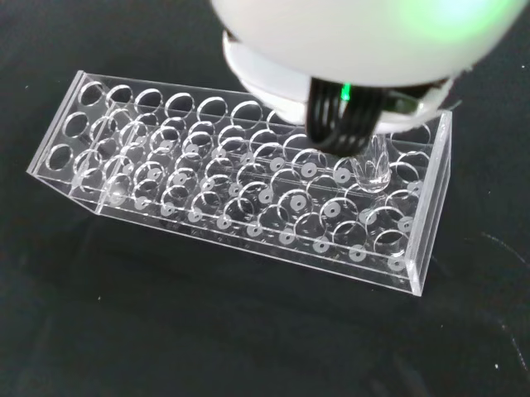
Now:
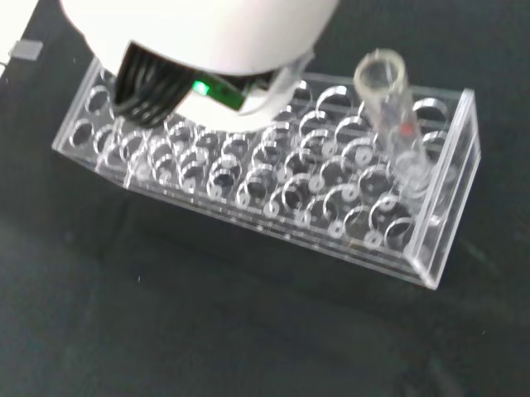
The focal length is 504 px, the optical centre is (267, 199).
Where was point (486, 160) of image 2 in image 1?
[455, 174]
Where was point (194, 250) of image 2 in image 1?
[175, 273]
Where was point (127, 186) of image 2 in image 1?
[99, 210]
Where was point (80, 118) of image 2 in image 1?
[57, 142]
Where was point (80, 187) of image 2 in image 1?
[48, 215]
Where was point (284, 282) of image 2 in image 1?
[271, 299]
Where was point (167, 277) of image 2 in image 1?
[148, 302]
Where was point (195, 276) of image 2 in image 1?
[177, 299]
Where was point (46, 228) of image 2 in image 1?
[12, 259]
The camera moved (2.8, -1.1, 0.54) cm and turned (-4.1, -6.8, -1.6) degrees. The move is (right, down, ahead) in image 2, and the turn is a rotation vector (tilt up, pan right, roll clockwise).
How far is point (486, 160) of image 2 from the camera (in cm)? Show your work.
Same point in image 1: (455, 174)
Lens distortion: small
With the camera's turn undone = (455, 174) rotated by (4.1, 6.8, 1.6) degrees = (529, 142)
Shift in x = 529 − 486 = 43 px
Pixels from centre = 529 − 267 = 262 px
Depth = (focal length × move right − pixels from centre × move ahead) ÷ shift = (504 × 2.8 − 262 × 0.54) ÷ 43 = (1411.2 − 141.48) ÷ 43 = 1269.72 ÷ 43 = 29.5 cm
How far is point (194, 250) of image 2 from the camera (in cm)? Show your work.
Same point in image 1: (175, 273)
Lens distortion: small
With the camera's turn undone = (175, 273) rotated by (4.1, 6.8, 1.6) degrees = (235, 234)
Shift in x = 235 − 194 = 41 px
Pixels from centre = 235 − 267 = -32 px
Depth = (focal length × move right − pixels from centre × move ahead) ÷ shift = (504 × 2.8 − (-32) × 0.54) ÷ 41 = (1411.2 − (-17.28)) ÷ 41 = 1428.48 ÷ 41 = 34.8 cm
